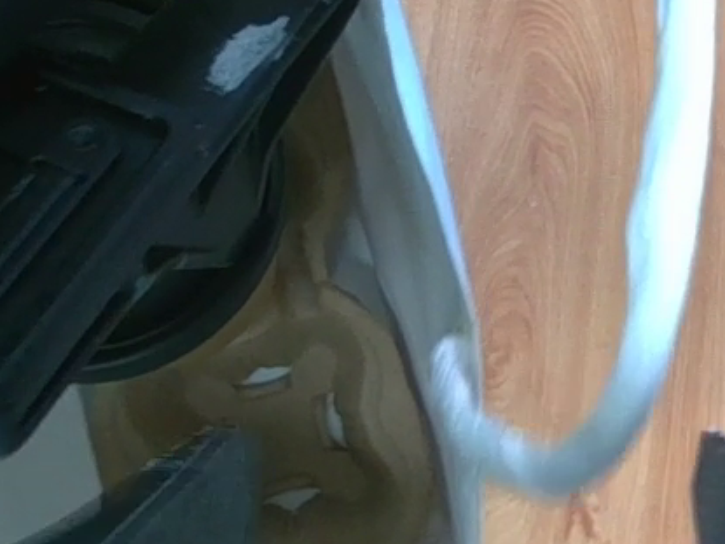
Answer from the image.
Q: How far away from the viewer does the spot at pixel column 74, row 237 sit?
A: Around 13.9 cm.
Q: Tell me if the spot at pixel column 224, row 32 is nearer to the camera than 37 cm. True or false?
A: True.
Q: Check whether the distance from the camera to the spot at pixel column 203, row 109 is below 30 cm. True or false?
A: True.
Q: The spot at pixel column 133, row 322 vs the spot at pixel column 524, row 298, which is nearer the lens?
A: The spot at pixel column 133, row 322.
